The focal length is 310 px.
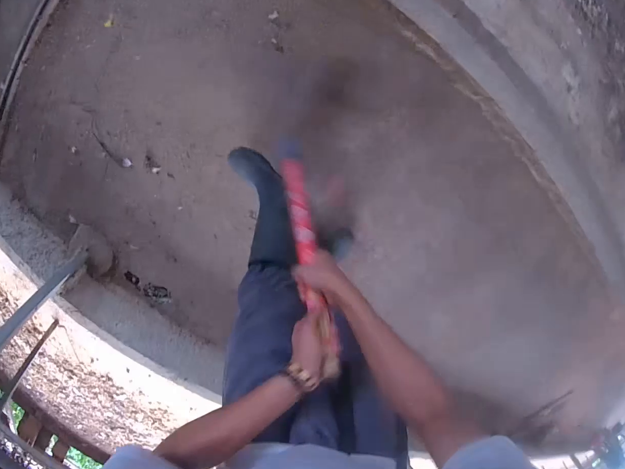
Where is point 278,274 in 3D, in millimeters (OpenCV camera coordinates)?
(-76, 91, 699)

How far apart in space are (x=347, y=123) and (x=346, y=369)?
0.78 m

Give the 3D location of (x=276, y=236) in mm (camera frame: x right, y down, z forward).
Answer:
(-90, 5, 774)

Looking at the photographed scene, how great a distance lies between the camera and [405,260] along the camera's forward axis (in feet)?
3.80

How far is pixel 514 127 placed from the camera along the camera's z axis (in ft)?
3.12

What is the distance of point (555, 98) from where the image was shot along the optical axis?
37.12 inches

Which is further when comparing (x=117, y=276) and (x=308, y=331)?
(x=117, y=276)

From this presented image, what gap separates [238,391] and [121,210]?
0.86 m

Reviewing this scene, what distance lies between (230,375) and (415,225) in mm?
847

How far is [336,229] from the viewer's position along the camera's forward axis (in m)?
1.13

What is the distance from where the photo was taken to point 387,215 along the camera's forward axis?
110.1 cm

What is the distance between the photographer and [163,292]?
119.7 centimetres

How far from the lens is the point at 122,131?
36.01 inches

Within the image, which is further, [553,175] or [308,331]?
[553,175]

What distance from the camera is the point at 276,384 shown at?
38.9 cm

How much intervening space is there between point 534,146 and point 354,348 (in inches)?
43.14

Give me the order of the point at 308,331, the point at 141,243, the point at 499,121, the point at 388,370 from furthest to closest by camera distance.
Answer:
the point at 141,243, the point at 499,121, the point at 308,331, the point at 388,370

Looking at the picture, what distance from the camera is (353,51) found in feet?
2.89

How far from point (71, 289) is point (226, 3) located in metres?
1.15

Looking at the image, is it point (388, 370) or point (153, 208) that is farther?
point (153, 208)

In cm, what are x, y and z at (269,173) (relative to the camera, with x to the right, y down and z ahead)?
(-12.6, -17.7, 88.9)

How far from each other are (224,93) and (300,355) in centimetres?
83.6

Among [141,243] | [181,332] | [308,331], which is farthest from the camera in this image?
[181,332]
